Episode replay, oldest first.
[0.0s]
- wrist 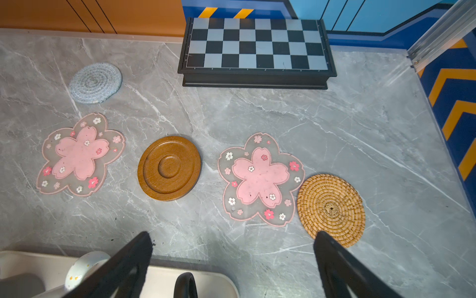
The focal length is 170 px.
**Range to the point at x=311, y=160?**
Approximately 12.1in

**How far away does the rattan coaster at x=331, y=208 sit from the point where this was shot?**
Approximately 10.8in

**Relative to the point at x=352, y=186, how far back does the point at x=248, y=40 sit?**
Approximately 3.2in

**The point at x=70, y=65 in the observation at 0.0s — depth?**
Approximately 15.4in

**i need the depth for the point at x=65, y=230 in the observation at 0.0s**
Approximately 10.5in

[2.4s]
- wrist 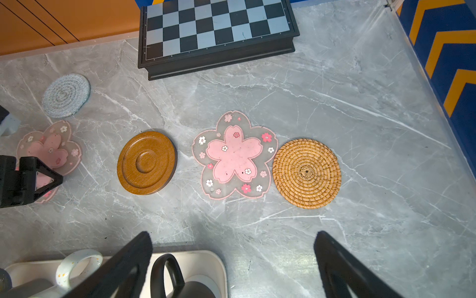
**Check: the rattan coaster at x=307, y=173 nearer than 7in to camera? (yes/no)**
No

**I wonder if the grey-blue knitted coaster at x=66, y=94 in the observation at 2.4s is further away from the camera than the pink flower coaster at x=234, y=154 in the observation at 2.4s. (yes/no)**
Yes

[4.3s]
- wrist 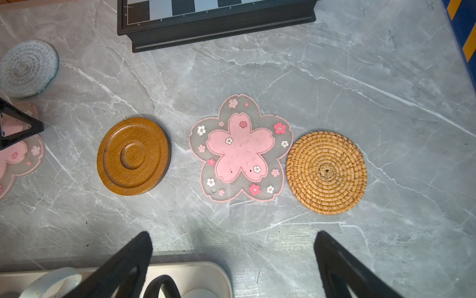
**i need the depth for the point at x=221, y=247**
Approximately 9.0in

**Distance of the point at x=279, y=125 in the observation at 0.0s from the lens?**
Approximately 13.1in

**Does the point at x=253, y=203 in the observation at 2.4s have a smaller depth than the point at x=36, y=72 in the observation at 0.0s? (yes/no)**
Yes

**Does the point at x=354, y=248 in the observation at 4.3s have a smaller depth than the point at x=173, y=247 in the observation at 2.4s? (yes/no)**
Yes

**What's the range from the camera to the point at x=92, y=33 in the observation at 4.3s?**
Approximately 12.0in

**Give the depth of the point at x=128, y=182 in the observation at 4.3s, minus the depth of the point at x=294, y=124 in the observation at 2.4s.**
-2.4in

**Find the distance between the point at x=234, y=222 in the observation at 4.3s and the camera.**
Approximately 9.1in

